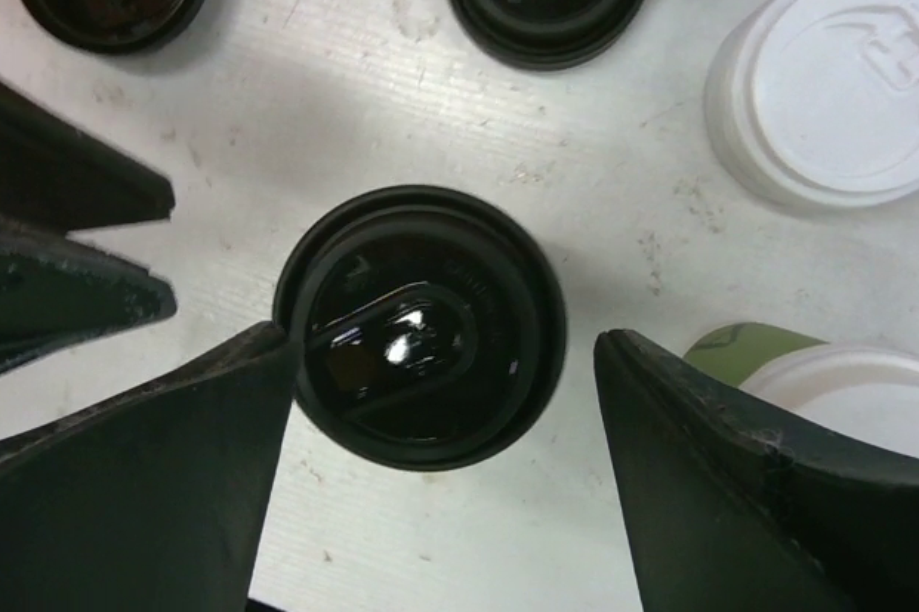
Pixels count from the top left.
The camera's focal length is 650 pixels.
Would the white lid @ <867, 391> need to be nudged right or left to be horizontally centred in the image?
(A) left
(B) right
(A) left
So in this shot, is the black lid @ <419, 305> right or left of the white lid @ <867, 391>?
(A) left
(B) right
(A) left
